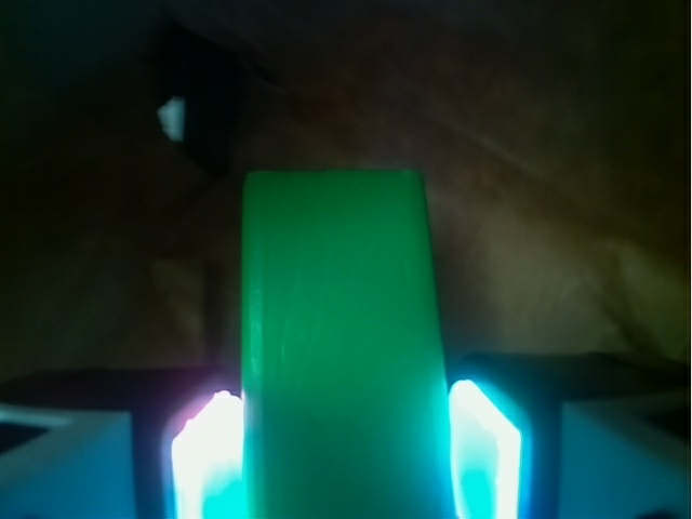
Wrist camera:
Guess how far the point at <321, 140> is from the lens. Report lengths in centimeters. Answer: 10.4cm
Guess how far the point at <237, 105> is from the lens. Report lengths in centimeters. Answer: 10.5cm
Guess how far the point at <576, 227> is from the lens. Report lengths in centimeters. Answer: 9.6cm
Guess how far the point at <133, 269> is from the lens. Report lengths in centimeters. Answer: 10.2cm
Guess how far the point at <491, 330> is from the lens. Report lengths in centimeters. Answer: 9.2cm
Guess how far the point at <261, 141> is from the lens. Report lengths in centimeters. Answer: 10.4cm
